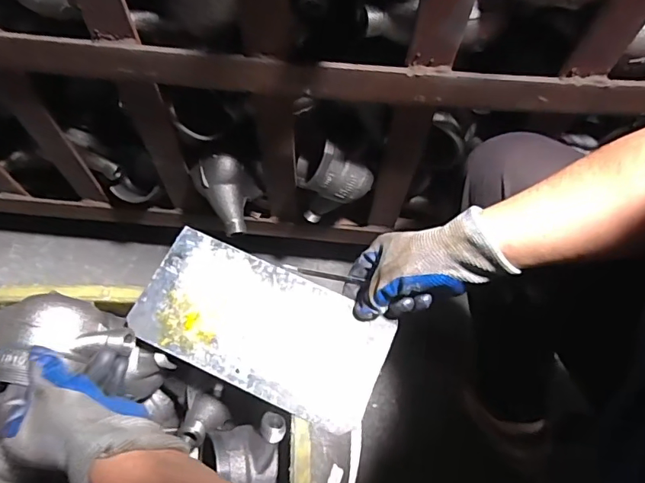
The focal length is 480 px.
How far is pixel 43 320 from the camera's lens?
40.6 cm

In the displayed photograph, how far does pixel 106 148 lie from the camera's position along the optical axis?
621 millimetres

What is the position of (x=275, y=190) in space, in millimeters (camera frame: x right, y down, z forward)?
(-62, -67, 634)

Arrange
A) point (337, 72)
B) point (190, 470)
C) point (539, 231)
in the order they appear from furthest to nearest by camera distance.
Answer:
1. point (337, 72)
2. point (539, 231)
3. point (190, 470)

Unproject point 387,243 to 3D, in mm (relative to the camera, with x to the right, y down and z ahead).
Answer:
(62, 2, 450)

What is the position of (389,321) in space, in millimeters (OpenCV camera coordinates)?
(64, 77, 460)

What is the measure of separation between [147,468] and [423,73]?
363 mm

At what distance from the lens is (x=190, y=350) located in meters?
0.444

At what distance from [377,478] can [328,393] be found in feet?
1.088

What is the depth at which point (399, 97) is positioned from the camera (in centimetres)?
43.3

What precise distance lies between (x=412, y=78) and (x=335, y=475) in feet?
1.132

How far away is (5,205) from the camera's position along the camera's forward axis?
703mm

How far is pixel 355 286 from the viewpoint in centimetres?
47.4

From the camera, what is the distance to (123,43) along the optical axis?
1.336 feet

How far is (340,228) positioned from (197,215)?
210mm

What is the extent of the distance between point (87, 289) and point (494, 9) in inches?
17.41

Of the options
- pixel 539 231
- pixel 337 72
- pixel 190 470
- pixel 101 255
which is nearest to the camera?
pixel 190 470

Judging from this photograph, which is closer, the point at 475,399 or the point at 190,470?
the point at 190,470

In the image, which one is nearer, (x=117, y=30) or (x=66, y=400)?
(x=66, y=400)

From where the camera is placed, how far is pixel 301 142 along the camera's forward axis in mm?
594

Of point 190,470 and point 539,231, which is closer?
point 190,470

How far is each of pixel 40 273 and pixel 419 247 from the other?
2.234ft

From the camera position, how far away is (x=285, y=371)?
1.447 ft
